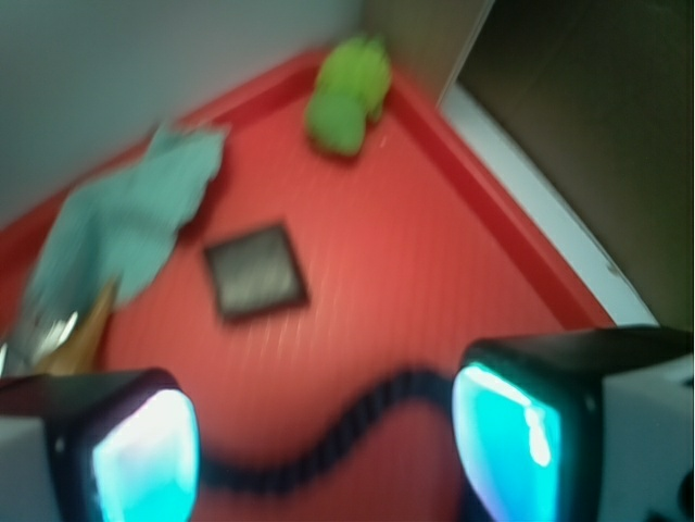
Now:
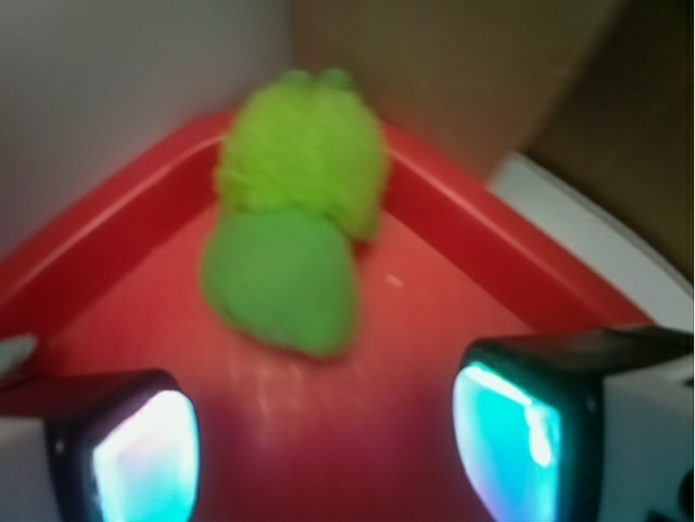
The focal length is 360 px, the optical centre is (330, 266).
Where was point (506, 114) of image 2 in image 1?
[441, 71]
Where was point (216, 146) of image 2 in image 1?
[317, 67]
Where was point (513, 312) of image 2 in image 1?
[437, 169]
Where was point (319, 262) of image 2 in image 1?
[350, 117]
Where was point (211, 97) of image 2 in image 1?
[314, 42]
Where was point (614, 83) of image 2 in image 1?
[512, 63]
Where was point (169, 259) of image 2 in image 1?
[283, 116]
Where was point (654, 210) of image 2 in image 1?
[531, 136]
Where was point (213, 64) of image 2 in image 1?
[319, 27]
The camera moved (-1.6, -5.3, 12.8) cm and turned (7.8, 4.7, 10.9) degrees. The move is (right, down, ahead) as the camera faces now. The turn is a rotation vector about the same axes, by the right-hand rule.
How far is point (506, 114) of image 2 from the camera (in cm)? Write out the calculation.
Match in image 1: (441, 71)
Lens distortion: small
Corrected for the turn = (441, 71) rotated by (-7.8, -4.7, -10.9) degrees = (373, 120)
Disparity in x = 373 − 506 = -133 px
Pixels from centre = 373 − 330 = 43 px
Depth = (focal length × move right − pixels from centre × move ahead) / disparity = (360 × (-1.6) − 43 × 12.8) / (-133) = (-576 − 550.4) / (-133) = -1126.4 / (-133) = 8.5 cm
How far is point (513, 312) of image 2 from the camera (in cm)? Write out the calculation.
Match in image 1: (437, 169)
Lens distortion: small
Corrected for the turn = (437, 169) rotated by (-7.8, -4.7, -10.9) degrees = (388, 206)
Disparity in x = 388 − 513 = -125 px
Pixels from centre = 388 − 330 = 58 px
Depth = (focal length × move right − pixels from centre × move ahead) / disparity = (360 × (-1.6) − 58 × 12.8) / (-125) = (-576 − 742.4) / (-125) = -1318.4 / (-125) = 10.5 cm
